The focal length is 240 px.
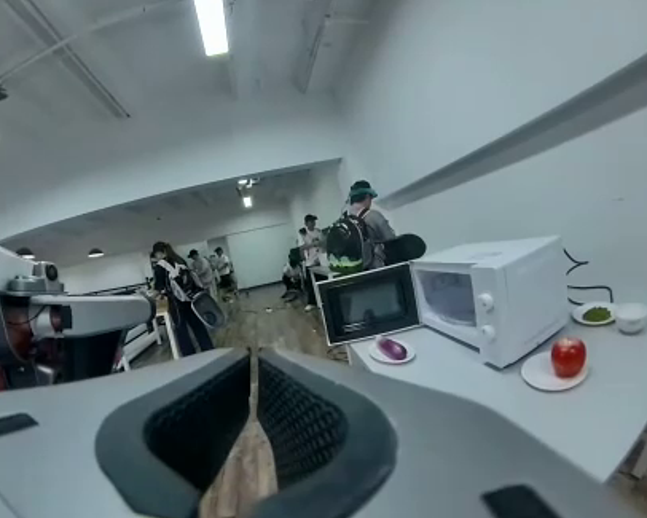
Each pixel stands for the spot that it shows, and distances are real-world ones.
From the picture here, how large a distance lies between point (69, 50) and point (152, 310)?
9.408 ft

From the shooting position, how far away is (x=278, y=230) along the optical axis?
207.20 inches

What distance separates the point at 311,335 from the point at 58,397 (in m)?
3.456

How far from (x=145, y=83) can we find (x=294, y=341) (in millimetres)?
3848

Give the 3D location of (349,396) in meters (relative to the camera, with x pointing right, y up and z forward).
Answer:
(0.010, -0.044, 0.075)

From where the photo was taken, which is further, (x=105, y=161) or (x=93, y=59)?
(x=105, y=161)

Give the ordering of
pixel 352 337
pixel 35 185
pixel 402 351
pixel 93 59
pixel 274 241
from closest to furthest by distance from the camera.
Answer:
1. pixel 402 351
2. pixel 352 337
3. pixel 93 59
4. pixel 35 185
5. pixel 274 241

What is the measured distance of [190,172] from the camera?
2.514 m

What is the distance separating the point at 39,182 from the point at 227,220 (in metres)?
3.592

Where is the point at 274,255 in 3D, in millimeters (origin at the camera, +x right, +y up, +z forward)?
(-1063, 63, 5277)

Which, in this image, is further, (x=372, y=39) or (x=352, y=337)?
(x=372, y=39)

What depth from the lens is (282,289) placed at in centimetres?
555.3

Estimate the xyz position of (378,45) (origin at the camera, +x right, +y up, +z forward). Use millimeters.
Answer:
(651, 1981, 1850)

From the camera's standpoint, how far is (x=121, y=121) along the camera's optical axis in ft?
7.112

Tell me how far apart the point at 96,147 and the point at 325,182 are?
362.4 centimetres

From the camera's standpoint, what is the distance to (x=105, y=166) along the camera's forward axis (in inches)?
84.74

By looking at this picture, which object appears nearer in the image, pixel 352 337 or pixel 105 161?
pixel 352 337

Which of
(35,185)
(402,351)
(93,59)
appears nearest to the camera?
(402,351)

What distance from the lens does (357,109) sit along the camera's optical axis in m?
2.649

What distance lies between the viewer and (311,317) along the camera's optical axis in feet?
13.280

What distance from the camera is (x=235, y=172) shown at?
8.785ft

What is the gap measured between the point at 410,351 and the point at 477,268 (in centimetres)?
33.7

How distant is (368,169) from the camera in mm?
2946
